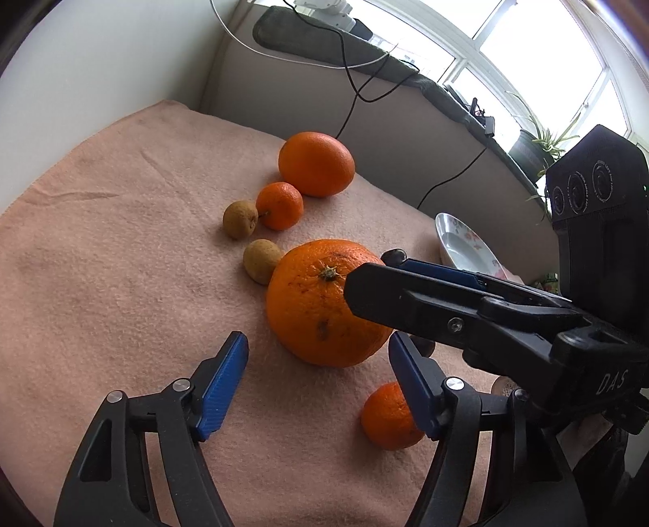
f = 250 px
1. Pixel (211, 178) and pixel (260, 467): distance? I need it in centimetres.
Around 21.3 cm.
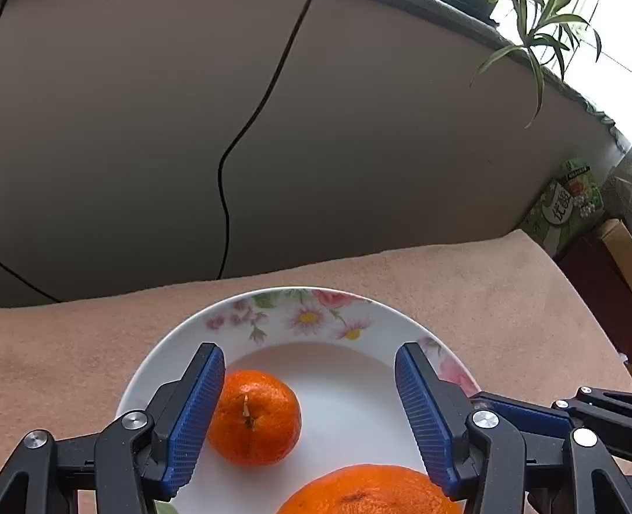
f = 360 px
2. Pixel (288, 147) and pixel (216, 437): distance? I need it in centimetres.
Around 27.0 cm.
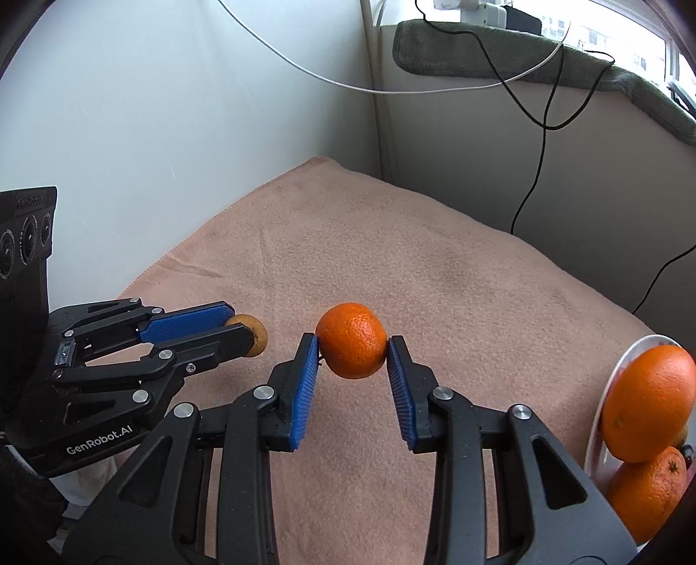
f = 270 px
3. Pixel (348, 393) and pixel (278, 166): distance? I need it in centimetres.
Around 28.4 cm.
